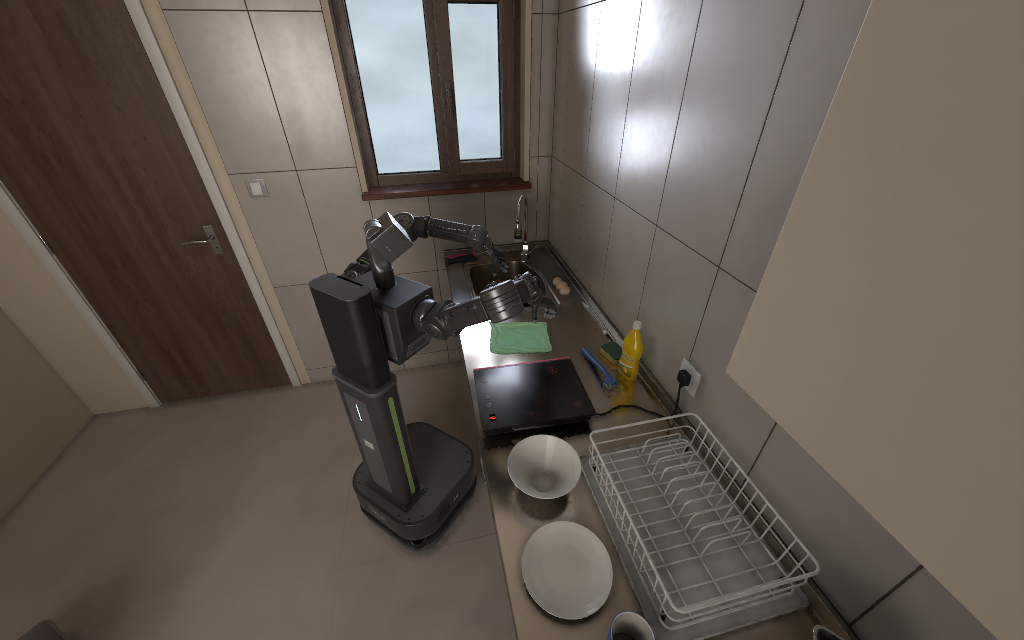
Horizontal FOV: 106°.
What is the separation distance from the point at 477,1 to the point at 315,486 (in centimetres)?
239.6

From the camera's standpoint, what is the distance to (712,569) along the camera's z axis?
2.842 ft

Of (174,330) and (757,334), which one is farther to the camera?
(174,330)

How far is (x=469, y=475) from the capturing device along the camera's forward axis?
1715 millimetres

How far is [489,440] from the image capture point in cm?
116.7

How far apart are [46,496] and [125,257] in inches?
48.10

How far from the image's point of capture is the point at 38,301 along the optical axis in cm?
193.1

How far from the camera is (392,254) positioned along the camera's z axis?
3.805ft

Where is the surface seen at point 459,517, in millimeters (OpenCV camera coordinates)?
(-241, 908, 1790)

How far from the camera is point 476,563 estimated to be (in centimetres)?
162.6

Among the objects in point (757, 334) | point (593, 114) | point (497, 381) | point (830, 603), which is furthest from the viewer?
point (593, 114)

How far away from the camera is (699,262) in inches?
40.93

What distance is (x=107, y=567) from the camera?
1.625 m

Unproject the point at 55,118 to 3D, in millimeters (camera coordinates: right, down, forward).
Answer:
(-1852, -818, 1580)

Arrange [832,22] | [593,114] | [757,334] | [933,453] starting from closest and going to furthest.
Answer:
1. [933,453]
2. [757,334]
3. [832,22]
4. [593,114]

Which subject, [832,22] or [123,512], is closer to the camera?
[832,22]

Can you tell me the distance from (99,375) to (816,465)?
10.738 ft

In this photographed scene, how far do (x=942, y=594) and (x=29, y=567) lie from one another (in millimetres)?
2933

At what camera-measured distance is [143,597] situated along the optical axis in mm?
1533

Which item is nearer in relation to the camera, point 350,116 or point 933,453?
point 933,453

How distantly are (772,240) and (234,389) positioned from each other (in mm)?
2879

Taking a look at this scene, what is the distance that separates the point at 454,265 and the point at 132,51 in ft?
4.998

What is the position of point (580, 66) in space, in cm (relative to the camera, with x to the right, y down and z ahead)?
(28.1, -104.1, 159.9)
